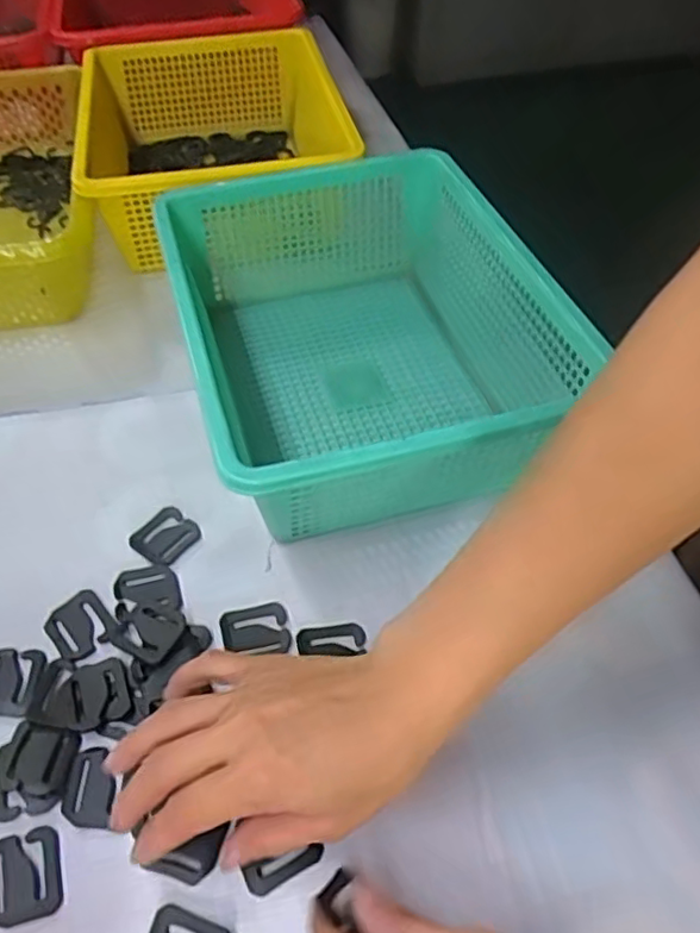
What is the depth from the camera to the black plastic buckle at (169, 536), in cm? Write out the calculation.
Edges: (143, 558), (187, 517)
True size parallel to the image plane ~ 3.9 cm
Apparent size = sqrt((187 - 143)**2 + (558 - 517)**2) = 60 px
Focal length ~ 700 px
Distance = focal length * true size / apparent size = 700 * 3.9 / 60 = 45.5 cm
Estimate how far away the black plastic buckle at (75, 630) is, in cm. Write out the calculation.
Edges: (54, 645), (106, 607)
True size parallel to the image plane ~ 3.8 cm
Apparent size = sqrt((106 - 54)**2 + (645 - 607)**2) = 64 px
Distance = focal length * true size / apparent size = 700 * 3.8 / 64 = 41.6 cm
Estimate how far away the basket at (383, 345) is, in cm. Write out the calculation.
Edges: (205, 433), (605, 339)
True size parallel to the image plane ~ 29.4 cm
Apparent size = sqrt((605 - 205)**2 + (433 - 339)**2) = 411 px
Distance = focal length * true size / apparent size = 700 * 29.4 / 411 = 50.1 cm
